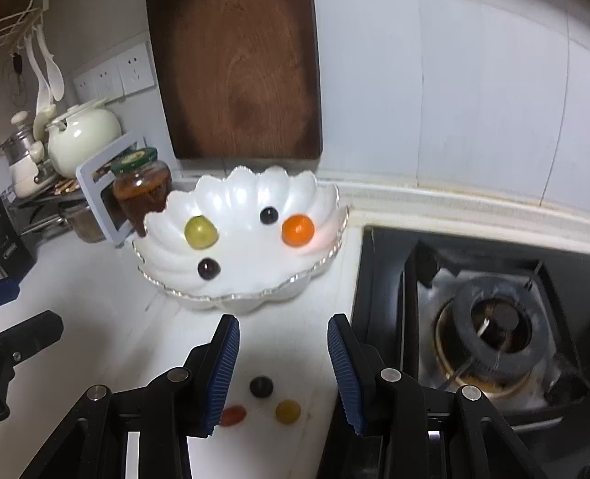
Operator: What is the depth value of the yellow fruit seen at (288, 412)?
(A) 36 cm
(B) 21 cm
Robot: B
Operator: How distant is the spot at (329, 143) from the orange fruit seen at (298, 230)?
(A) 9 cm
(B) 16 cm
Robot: B
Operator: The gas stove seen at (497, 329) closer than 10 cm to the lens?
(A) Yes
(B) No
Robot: B
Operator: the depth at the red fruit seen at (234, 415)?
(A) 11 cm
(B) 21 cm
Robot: B
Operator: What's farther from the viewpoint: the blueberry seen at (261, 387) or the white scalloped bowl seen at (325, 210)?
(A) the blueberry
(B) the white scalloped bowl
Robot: B
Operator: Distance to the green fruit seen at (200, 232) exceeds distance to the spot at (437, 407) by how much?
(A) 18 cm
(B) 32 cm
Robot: B
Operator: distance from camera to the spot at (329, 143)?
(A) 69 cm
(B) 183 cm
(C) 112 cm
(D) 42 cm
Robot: D
